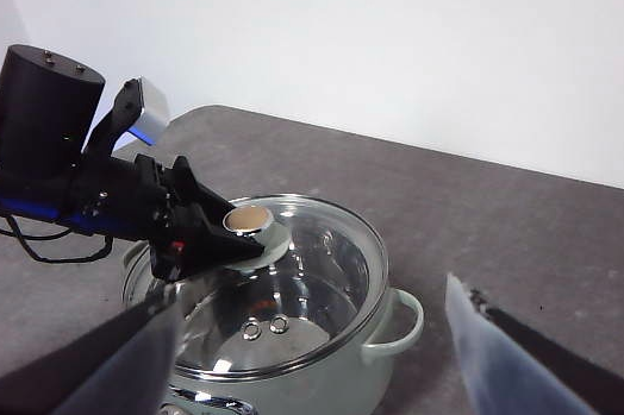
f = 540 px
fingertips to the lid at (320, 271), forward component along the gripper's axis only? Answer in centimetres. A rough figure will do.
approximately 37 centimetres

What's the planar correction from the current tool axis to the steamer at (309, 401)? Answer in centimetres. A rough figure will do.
left: 1 centimetre, then down: 22 centimetres

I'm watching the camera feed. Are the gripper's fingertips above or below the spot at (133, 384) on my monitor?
above

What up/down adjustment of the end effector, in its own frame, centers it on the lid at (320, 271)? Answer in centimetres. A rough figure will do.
down: 20 centimetres

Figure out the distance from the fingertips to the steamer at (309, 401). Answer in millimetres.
approximately 302 millimetres

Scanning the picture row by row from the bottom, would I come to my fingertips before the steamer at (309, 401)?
no

